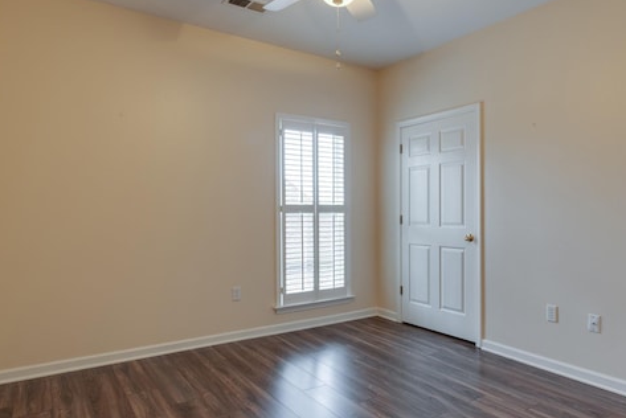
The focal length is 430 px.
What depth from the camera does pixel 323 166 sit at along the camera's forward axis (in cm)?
449

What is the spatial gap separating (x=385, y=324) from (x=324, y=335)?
0.76 m

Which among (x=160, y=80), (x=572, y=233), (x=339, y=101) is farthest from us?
(x=339, y=101)

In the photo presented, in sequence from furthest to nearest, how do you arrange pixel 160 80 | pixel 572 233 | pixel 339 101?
pixel 339 101, pixel 160 80, pixel 572 233

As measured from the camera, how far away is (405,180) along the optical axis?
14.9 feet

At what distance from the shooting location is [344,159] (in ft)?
15.2

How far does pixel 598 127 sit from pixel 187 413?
329cm

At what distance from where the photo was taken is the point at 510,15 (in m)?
3.44

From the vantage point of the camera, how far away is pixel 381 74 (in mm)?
4856

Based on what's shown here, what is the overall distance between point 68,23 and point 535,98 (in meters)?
3.61

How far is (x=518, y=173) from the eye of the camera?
11.3 feet

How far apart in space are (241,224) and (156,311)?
1.04 metres

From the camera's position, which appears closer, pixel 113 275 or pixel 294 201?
pixel 113 275

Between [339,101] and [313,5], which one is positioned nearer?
[313,5]

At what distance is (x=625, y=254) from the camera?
277cm

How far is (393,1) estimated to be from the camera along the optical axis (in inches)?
128

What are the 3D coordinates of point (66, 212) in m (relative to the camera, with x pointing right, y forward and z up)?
(-1.84, 3.26, -0.03)

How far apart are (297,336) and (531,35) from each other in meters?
3.29

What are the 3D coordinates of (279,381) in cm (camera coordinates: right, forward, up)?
(-23, 303, -123)

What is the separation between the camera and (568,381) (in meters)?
2.96

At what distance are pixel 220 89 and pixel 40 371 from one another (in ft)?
8.68

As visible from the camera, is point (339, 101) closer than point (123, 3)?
No

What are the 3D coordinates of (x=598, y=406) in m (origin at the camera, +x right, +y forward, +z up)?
(1.77, 2.57, -1.22)
